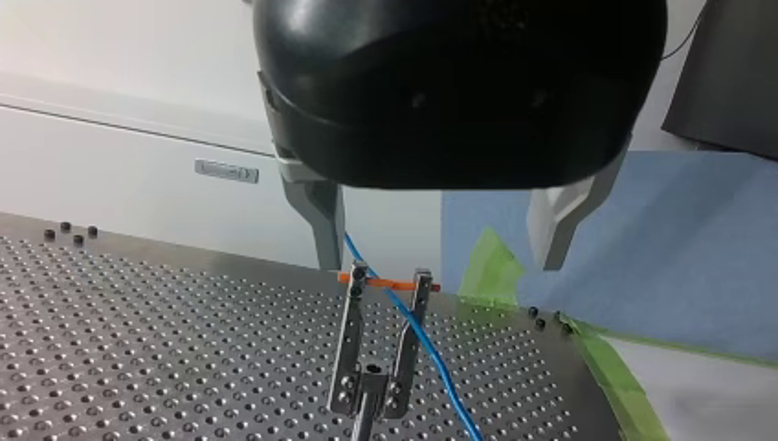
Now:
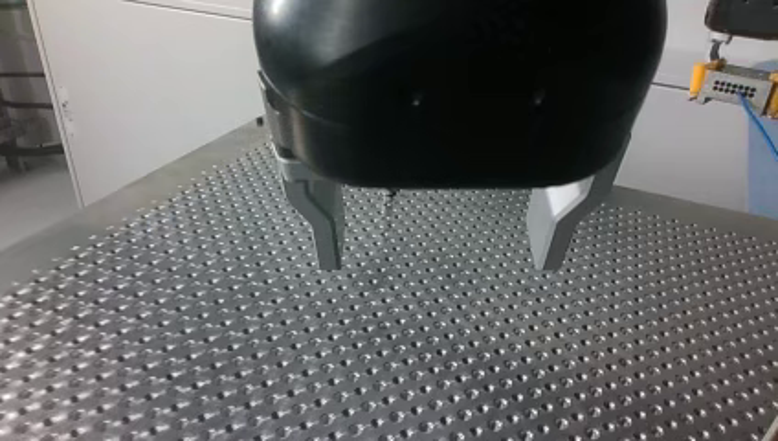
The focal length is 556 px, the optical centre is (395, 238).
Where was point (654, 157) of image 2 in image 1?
[369, 243]
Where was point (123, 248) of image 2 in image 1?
out of view
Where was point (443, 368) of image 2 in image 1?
out of view
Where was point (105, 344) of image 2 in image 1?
out of view
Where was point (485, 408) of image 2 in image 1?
out of view
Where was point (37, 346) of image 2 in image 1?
out of view
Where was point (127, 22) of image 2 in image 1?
out of view
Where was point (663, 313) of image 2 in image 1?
[283, 402]
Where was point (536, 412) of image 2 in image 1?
out of view
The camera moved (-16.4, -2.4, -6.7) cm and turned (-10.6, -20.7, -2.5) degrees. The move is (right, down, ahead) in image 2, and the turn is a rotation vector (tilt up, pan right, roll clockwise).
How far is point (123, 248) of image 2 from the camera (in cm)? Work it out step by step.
Match in image 1: out of view, so can't triangulate
Depth ≈ 49.7 cm
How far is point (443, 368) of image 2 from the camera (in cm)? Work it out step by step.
Match in image 1: out of view, so can't triangulate
Depth ≈ 40.0 cm
